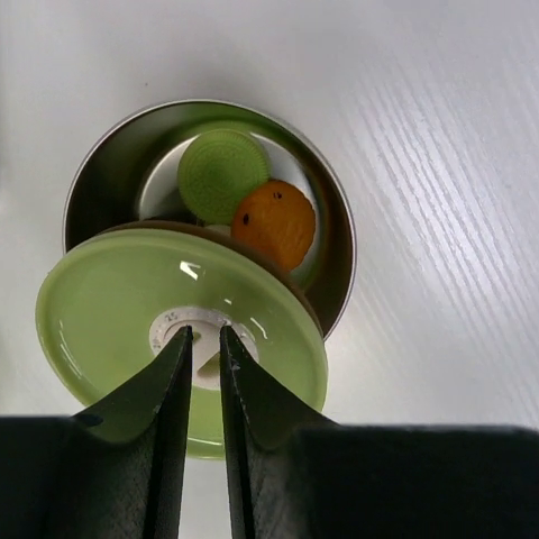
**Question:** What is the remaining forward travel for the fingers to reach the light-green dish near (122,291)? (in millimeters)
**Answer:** around 19 millimeters

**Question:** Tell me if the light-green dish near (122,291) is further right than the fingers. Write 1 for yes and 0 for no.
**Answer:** 0

